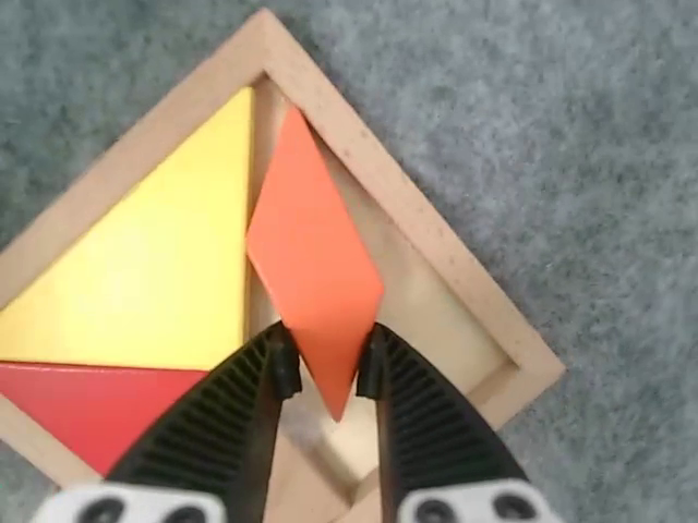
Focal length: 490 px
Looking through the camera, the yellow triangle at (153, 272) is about 12 centimetres away.
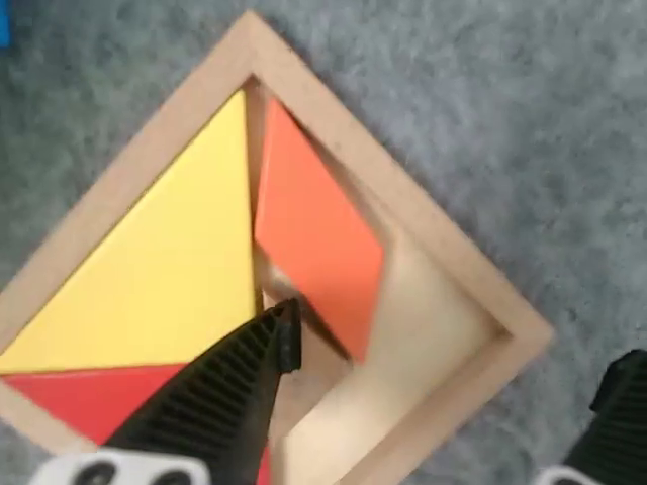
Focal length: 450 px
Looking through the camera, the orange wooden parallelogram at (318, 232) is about 12 centimetres away.
